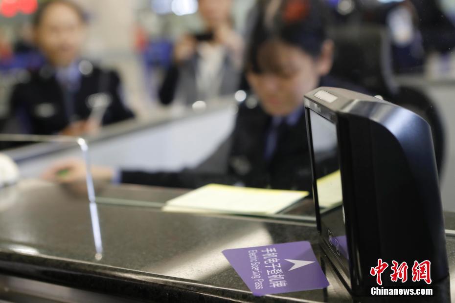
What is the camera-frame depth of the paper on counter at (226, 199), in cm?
82.0
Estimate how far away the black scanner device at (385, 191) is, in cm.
43.8
